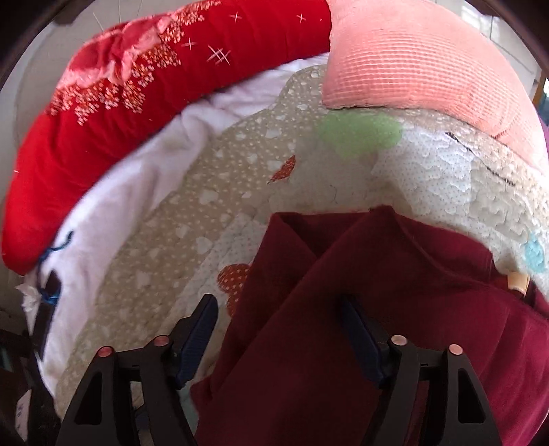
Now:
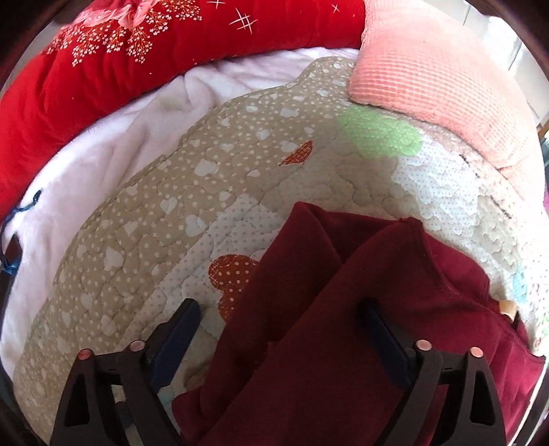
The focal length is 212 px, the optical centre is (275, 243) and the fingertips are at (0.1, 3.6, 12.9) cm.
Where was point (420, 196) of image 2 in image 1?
[405, 183]
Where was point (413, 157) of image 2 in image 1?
[393, 147]
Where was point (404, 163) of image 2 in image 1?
[384, 156]
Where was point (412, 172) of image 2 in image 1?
[393, 162]
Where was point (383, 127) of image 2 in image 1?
[360, 126]
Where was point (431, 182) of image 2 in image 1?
[414, 167]
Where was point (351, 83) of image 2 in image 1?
[323, 92]
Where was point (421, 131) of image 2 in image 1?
[401, 120]
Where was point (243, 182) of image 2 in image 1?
[238, 203]
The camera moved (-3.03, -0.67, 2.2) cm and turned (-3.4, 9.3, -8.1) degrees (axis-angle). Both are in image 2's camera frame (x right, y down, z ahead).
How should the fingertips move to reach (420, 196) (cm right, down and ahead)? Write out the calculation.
Same point in image 1: (405, 183)
Lens distortion: too large to triangulate
Depth ≈ 14.4 cm
Right of the camera ≈ 12.2 cm
Down from the camera ≈ -4.0 cm
From the fingertips = (right, down, depth) - fingertips = (12.2, -4.0, 14.4) - (0.1, 3.6, 12.9) = (12.1, -7.6, 1.5) cm
Is that point where the fingertips would close? no
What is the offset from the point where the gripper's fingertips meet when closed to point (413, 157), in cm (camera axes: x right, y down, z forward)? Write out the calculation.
Same point in image 1: (393, 147)
Lens distortion: too large to triangulate
Depth ≈ 15.4 cm
Right of the camera ≈ 12.8 cm
Down from the camera ≈ -8.0 cm
From the fingertips = (right, down, depth) - fingertips = (12.8, -8.0, 15.4) - (0.1, 3.6, 12.9) = (12.7, -11.6, 2.5) cm
Is that point where the fingertips would close? no
